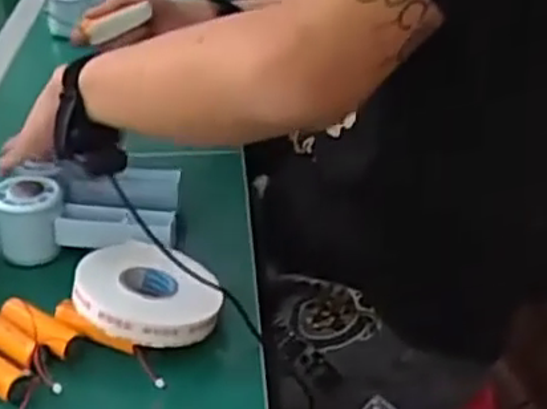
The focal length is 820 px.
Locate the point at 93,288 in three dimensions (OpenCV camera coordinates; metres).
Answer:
(-0.127, 0.059, 0.573)

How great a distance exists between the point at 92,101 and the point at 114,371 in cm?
19.2

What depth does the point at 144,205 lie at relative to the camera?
0.699 meters

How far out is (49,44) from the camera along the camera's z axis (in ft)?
3.773

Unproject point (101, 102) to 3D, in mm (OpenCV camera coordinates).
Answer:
(-122, -72, 578)

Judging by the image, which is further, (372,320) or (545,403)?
(545,403)

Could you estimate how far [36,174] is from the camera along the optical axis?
2.291 ft

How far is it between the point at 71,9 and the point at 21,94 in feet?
0.465

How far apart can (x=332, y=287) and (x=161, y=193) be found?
179 millimetres

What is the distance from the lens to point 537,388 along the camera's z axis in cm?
93.5

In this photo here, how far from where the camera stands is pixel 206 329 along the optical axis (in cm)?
58.0

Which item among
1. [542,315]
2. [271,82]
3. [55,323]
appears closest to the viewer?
[271,82]

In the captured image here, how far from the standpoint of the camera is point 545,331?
2.996ft

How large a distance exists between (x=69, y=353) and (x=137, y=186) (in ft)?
0.620

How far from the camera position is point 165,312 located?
0.575 metres

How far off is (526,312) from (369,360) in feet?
0.851

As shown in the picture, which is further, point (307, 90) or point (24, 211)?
point (24, 211)

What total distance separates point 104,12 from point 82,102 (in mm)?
237

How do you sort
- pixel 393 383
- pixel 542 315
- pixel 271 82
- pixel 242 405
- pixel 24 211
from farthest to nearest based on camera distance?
pixel 542 315 > pixel 393 383 > pixel 24 211 > pixel 242 405 > pixel 271 82

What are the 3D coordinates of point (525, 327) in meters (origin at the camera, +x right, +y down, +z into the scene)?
(0.271, 0.133, 0.904)

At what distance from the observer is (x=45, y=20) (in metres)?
1.131

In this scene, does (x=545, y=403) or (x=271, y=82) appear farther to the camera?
(x=545, y=403)

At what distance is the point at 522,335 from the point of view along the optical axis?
35.56 inches
